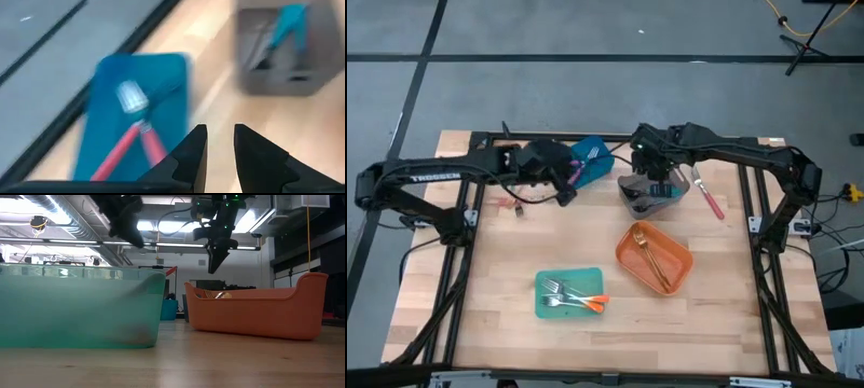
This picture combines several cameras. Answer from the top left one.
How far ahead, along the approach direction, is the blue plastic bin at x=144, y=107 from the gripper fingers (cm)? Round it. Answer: It's 22 cm.
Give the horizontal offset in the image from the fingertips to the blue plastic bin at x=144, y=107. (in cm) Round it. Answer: Close to 9 cm to the left.
